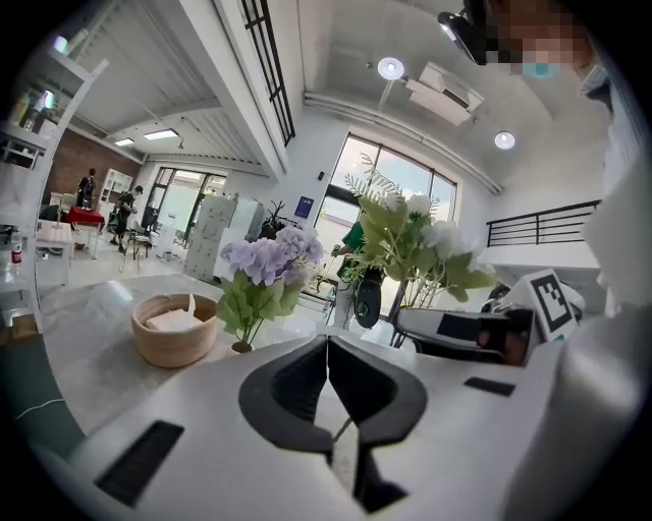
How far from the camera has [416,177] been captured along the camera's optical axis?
3.56m

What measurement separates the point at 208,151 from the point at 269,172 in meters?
1.93

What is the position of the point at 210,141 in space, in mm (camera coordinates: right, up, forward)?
(-2492, 2592, 2387)

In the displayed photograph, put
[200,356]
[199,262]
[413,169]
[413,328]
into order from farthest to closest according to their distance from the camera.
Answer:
[413,169] > [199,262] > [200,356] > [413,328]

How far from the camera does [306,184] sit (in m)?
3.22

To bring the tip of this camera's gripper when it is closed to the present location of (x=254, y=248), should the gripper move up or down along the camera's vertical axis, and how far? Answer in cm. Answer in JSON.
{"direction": "up", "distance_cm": 6.9}

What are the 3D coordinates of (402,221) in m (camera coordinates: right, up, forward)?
(0.100, 0.050, 0.181)

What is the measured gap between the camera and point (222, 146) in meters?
2.55

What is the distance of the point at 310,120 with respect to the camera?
10.305ft

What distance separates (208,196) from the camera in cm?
276.6

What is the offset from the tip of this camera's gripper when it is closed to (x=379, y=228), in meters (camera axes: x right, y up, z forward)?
(0.063, 0.095, 0.081)

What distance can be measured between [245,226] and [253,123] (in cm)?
180.2

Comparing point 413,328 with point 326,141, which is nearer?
point 413,328

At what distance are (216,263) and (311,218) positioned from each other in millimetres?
2205

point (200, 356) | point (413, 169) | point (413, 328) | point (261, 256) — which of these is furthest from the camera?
point (413, 169)

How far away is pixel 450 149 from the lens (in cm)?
288.6

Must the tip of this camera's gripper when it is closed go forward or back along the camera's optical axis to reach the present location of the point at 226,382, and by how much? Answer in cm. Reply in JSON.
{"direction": "back", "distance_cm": 6.5}

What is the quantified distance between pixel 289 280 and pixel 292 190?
345.7cm

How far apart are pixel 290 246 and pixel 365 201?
0.11 m

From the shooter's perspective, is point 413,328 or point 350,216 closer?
point 413,328

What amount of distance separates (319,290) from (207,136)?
3951mm

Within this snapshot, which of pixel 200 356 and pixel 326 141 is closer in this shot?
pixel 200 356

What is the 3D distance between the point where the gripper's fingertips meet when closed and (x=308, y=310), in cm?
276.7

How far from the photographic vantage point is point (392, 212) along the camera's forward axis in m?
0.18

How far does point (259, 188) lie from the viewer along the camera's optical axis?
318.0cm

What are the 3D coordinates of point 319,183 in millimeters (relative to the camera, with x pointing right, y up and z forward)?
(-123, 1728, 3236)

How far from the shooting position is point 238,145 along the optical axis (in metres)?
2.47
